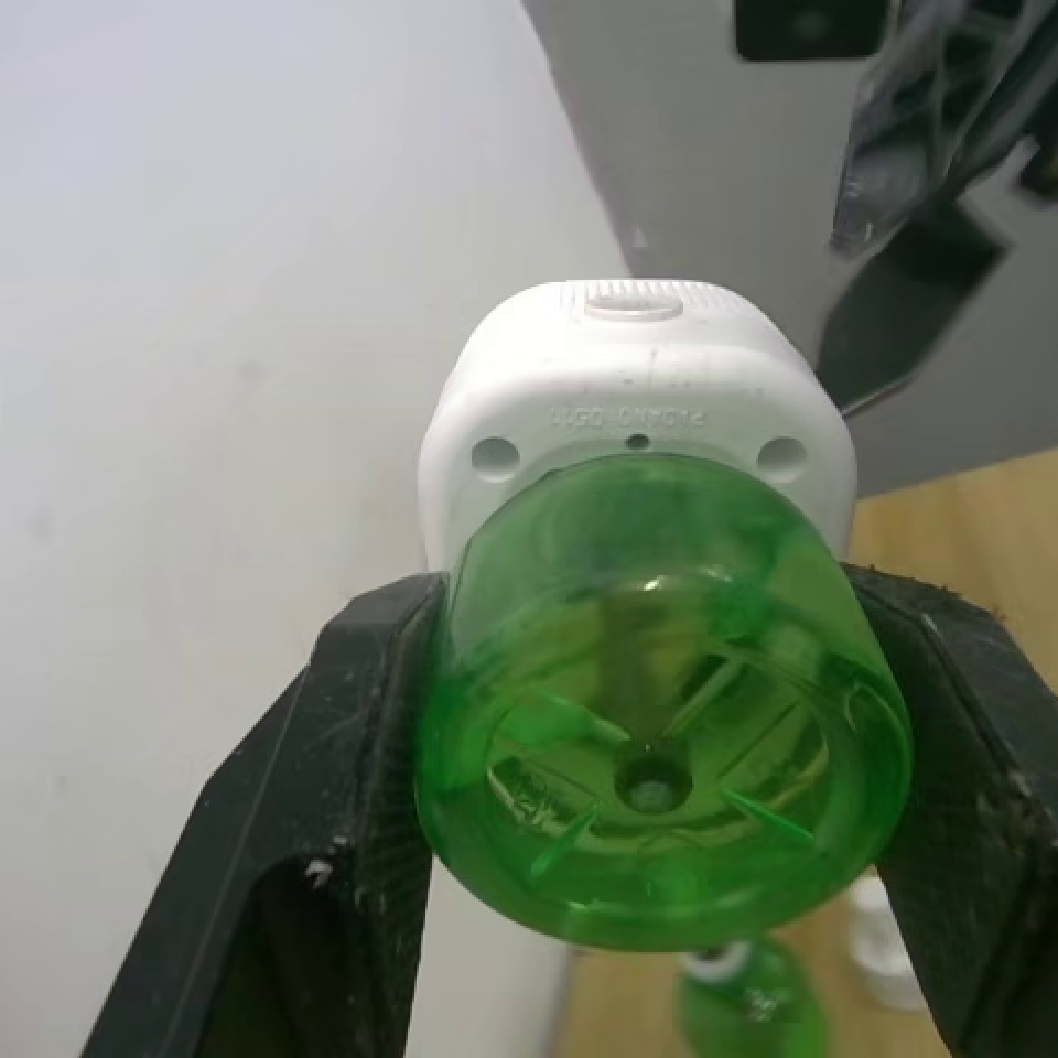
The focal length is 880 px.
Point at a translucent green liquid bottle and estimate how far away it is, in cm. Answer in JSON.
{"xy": [666, 726], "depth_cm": 7.2}
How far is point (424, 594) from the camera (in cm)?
9.0
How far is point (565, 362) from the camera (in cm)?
9.3
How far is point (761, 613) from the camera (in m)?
0.068
